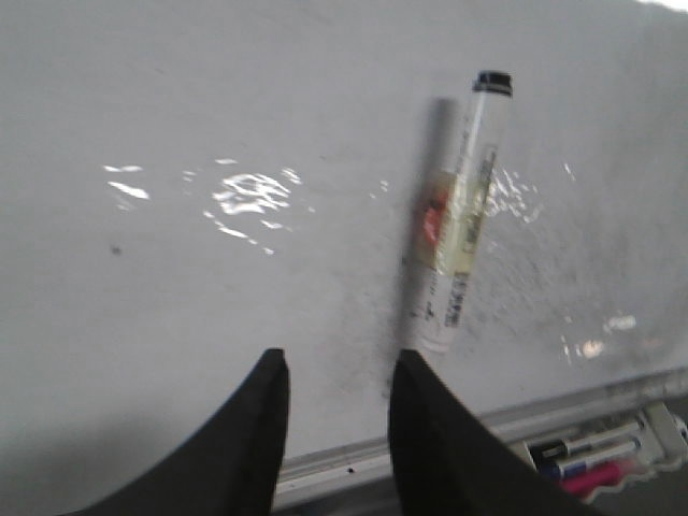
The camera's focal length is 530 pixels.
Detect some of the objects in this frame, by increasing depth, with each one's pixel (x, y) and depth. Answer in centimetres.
1. white marker: [446, 244], 21.8 cm
2. blue marker: [558, 470], 46.0 cm
3. pink marker: [607, 473], 48.0 cm

